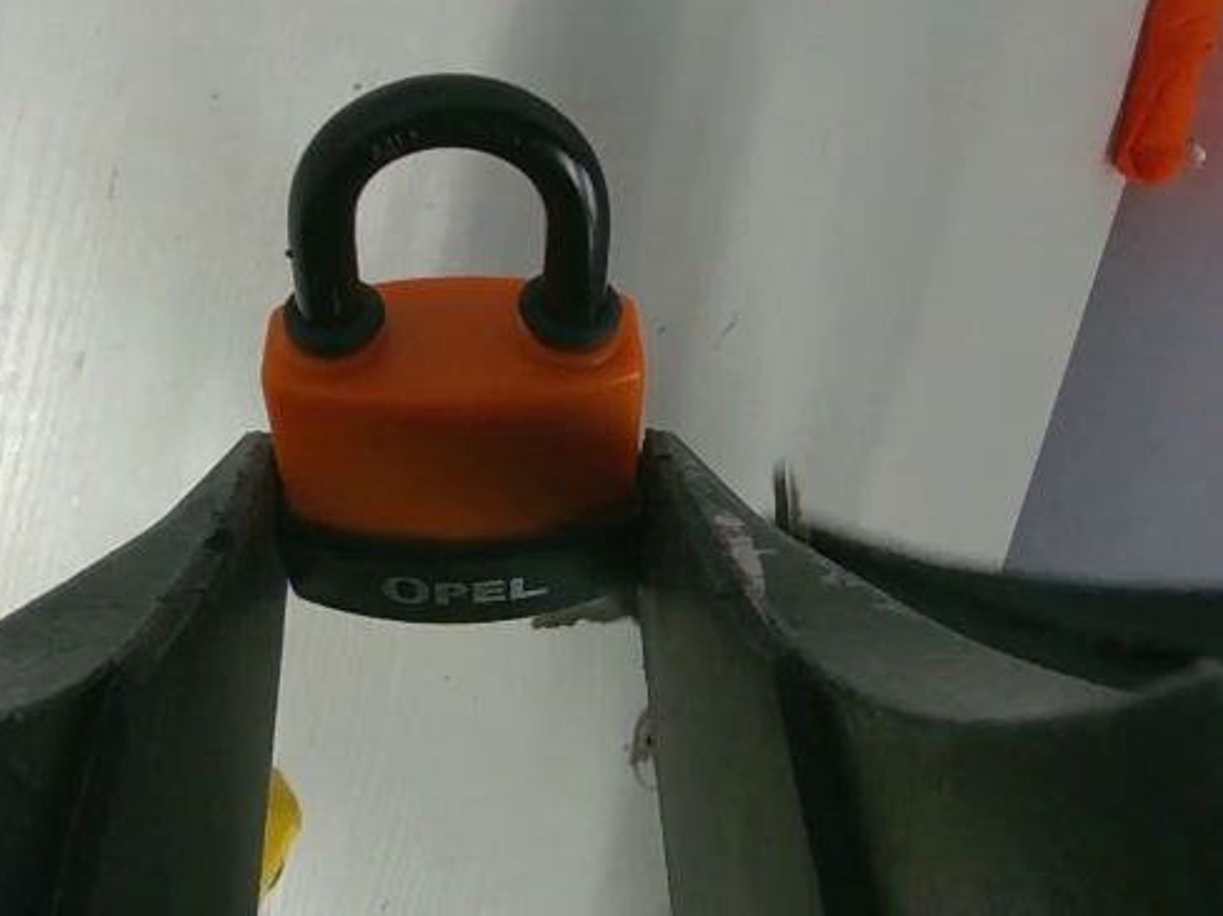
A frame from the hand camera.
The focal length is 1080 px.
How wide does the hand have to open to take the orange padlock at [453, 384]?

4.3 cm

